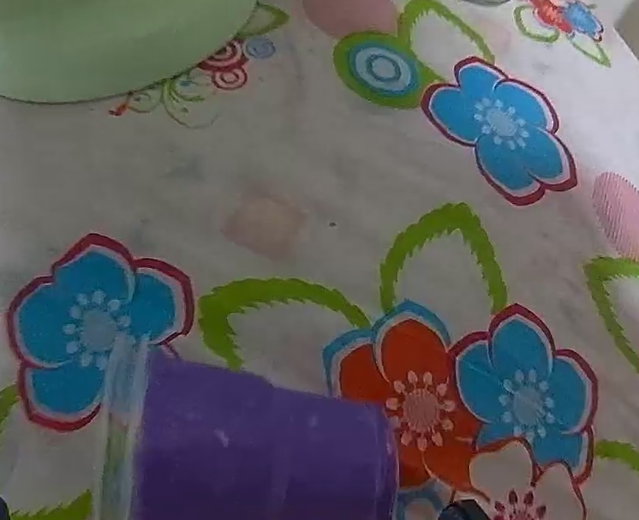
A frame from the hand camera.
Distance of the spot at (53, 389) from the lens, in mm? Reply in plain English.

Along the camera's viewing axis, the spot at (53, 389) is 176 millimetres out.

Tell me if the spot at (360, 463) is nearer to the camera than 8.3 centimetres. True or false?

false

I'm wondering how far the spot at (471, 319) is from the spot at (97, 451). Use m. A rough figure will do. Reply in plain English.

The Euclidean distance from the spot at (97, 451) to the spot at (471, 319) measures 0.16 metres.

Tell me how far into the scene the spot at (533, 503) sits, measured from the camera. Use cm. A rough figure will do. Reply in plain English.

The range from the camera to the spot at (533, 503) is 19 centimetres.

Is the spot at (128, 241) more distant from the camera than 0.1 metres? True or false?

true

